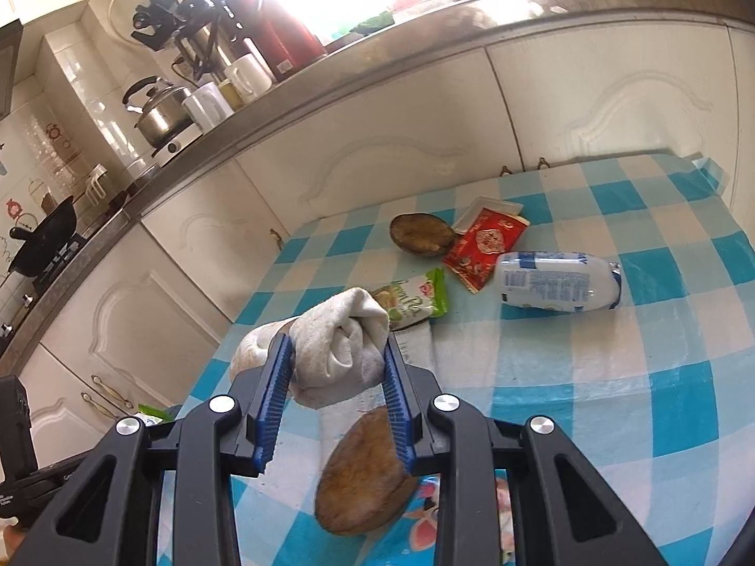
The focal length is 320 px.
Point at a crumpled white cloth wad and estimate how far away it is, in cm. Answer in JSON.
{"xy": [337, 350], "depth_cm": 10.4}
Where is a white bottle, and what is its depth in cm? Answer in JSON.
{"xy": [557, 282], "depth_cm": 17.6}
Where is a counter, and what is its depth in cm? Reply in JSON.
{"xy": [219, 140], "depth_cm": 44.3}
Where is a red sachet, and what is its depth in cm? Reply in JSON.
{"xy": [486, 245], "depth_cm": 26.0}
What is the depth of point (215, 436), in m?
0.06
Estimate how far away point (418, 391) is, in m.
0.08
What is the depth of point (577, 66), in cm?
23.2
